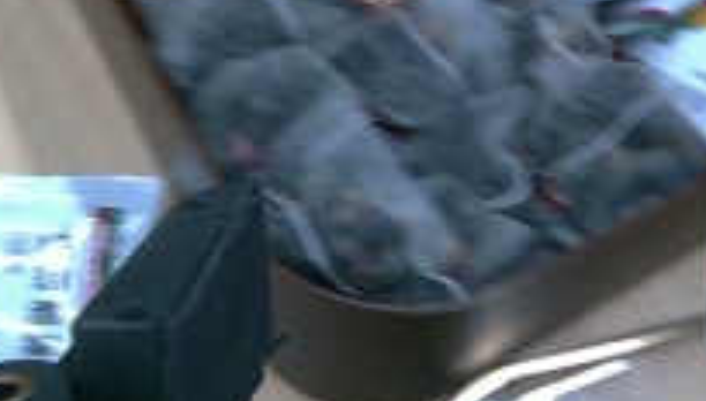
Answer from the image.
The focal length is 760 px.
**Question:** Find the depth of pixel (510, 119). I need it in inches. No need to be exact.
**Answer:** 8 in

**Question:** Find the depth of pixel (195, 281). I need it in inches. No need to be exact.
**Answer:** 3 in

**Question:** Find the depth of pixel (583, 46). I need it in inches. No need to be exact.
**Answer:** 8 in

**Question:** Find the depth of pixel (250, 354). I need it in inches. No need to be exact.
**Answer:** 4 in

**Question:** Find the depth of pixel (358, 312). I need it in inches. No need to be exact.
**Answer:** 6 in

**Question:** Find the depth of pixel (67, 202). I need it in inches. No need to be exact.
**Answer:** 9 in

